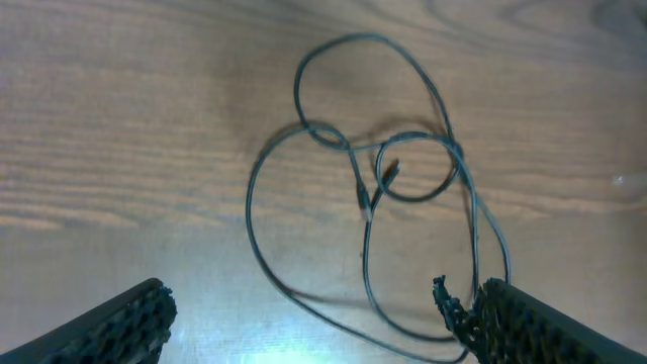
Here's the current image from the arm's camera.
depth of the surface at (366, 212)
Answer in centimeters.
Around 33.4 centimeters.
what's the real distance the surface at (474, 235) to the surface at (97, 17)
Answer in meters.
Around 0.434 meters.
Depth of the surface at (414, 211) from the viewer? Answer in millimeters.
Around 352 millimeters.
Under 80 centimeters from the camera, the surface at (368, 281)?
Yes.
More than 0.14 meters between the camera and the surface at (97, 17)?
Yes.
